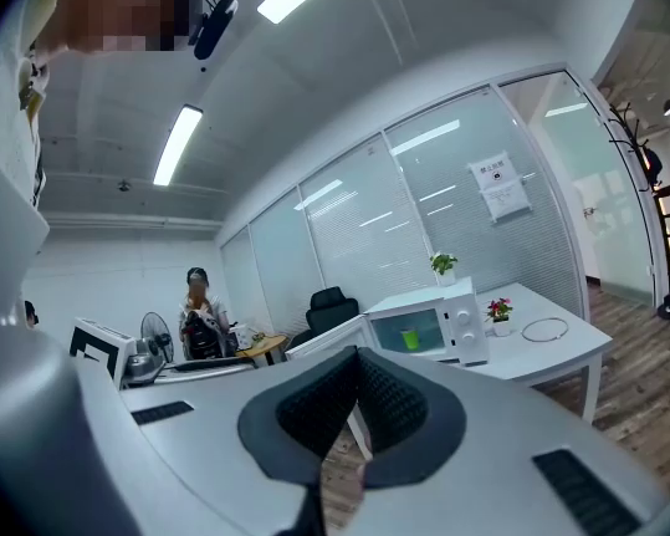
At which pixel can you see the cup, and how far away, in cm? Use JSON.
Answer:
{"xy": [409, 338], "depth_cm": 73.3}

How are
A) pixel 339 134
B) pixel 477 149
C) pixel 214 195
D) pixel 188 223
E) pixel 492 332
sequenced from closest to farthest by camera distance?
pixel 492 332 < pixel 477 149 < pixel 339 134 < pixel 188 223 < pixel 214 195

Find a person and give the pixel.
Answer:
(208, 317)

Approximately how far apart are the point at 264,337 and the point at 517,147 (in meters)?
3.21

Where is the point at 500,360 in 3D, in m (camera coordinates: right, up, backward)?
(0.552, -0.331, -0.474)

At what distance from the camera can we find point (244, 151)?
2741mm

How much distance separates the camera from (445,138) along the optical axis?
1.21 meters

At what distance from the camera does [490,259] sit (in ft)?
3.79

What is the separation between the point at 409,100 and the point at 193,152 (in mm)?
3265

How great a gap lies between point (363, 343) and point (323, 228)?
57.32 inches

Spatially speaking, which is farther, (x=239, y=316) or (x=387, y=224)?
(x=239, y=316)

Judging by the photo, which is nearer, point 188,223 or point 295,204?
point 295,204

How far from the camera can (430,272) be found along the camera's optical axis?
1.43 m

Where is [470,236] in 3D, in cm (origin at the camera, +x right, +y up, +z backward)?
(104.5, 22.7, -122.4)

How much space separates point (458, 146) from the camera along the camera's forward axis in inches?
45.97

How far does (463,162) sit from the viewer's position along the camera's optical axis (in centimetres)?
116.9

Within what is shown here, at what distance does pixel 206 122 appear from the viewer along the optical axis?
2021 mm

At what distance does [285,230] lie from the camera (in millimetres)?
2334

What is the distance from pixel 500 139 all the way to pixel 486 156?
200mm
